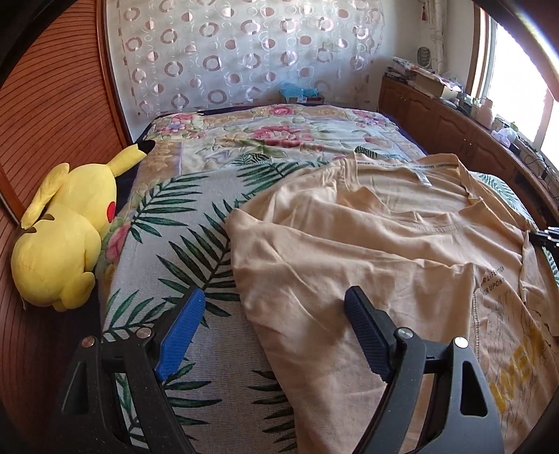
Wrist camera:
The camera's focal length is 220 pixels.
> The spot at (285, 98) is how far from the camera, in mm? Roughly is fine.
1507
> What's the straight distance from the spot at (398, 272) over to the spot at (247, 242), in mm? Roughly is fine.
106
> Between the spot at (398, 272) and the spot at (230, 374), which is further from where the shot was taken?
spot at (398, 272)
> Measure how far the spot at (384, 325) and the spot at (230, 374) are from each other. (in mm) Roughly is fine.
86
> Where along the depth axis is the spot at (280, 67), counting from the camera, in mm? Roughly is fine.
1408
